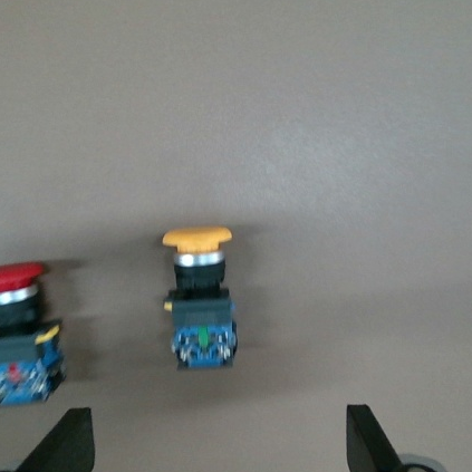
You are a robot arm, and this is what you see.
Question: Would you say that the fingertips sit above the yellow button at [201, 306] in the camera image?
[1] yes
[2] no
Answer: [2] no

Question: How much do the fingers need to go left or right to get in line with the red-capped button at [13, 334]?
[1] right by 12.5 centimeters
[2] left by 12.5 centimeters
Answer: [2] left by 12.5 centimeters

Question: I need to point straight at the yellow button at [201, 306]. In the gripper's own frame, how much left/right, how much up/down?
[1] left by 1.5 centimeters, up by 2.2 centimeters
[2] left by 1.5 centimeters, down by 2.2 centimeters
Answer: [1] left by 1.5 centimeters, up by 2.2 centimeters

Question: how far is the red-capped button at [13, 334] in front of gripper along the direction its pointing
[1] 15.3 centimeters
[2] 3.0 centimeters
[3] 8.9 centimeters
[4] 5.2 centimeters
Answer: [3] 8.9 centimeters

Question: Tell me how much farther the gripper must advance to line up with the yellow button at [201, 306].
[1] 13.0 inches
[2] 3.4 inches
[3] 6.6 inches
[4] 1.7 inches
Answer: [2] 3.4 inches

